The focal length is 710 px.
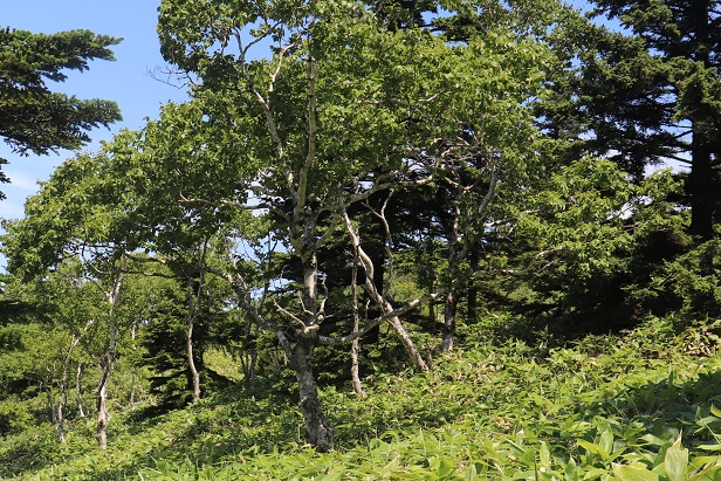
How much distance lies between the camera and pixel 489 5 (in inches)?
714

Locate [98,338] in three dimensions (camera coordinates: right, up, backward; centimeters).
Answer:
(-1038, -386, -2786)

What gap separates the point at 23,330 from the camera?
8789 mm

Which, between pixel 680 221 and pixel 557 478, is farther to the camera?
pixel 680 221

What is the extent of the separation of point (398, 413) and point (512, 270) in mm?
3736

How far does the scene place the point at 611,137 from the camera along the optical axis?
660 inches

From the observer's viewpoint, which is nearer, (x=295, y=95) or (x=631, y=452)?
(x=631, y=452)

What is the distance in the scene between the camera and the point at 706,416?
4.18 meters

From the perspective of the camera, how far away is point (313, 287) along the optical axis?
1128 cm

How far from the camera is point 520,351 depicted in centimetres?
1622

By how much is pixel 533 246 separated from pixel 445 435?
10922 millimetres

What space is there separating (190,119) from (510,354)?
30.2ft

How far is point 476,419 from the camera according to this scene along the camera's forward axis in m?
9.35

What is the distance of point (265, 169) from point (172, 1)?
285cm

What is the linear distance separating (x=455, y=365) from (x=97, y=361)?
19816 mm

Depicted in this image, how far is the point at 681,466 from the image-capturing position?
86.8 inches

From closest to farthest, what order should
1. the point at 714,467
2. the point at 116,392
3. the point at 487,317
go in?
the point at 714,467
the point at 487,317
the point at 116,392

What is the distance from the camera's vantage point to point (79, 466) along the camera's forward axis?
57.5ft

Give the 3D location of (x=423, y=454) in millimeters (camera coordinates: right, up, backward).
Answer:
(430, -1494, -5106)

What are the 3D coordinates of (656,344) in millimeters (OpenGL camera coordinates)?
(5547, -1935, -13842)

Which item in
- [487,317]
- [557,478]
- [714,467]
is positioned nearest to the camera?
[714,467]

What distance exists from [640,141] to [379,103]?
28.6 ft

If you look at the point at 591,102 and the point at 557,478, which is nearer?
the point at 557,478
